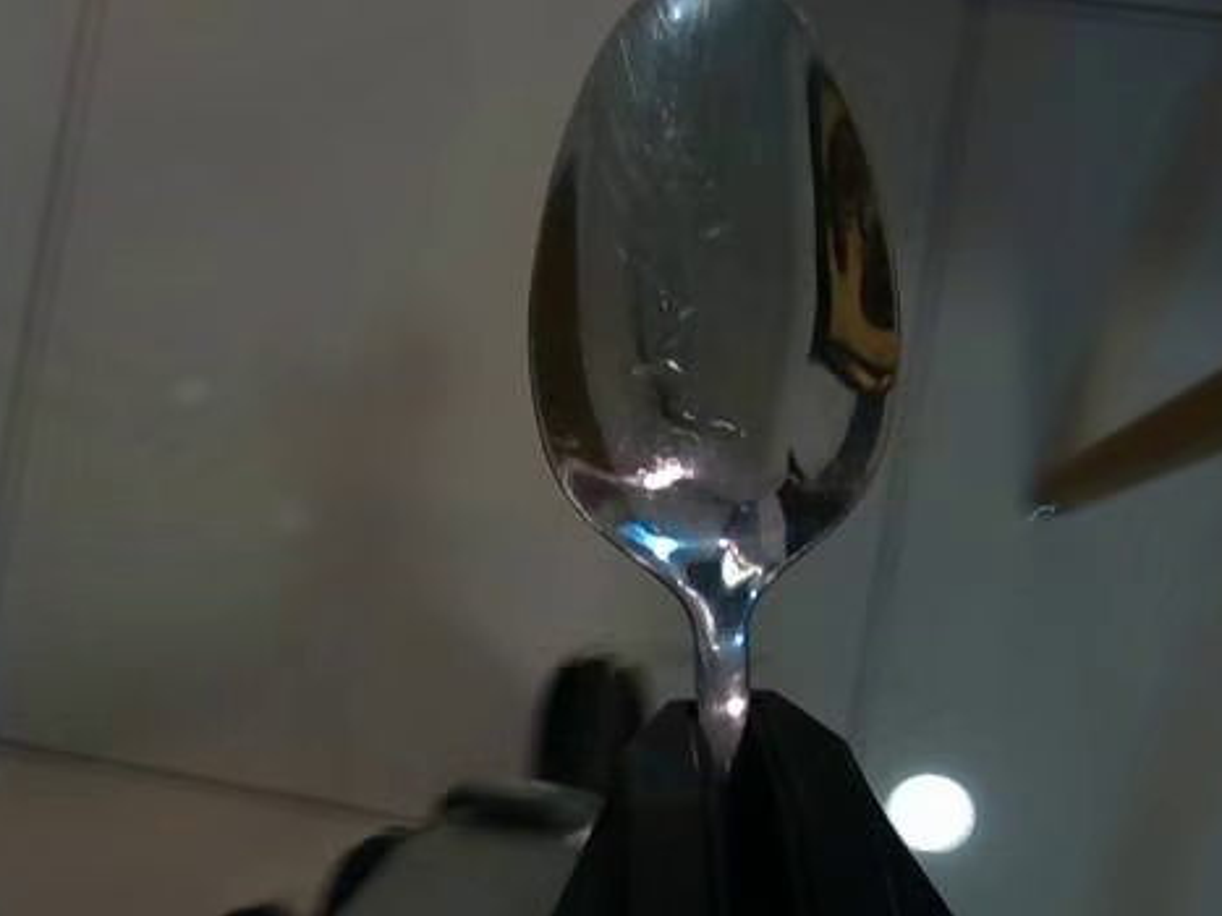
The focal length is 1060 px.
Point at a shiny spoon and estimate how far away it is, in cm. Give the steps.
Position in the image: (715, 289)
Endpoints: (532, 379), (893, 379)
Size in pixels = 893 - 532 = 361 px
Actual size ≈ 4.2 cm
Distance = focal length × actual size / size in pixels = 1060 × 4.2 / 361 = 12.3 cm
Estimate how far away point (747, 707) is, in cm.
10.5
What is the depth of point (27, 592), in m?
0.709
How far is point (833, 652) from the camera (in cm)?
64.6
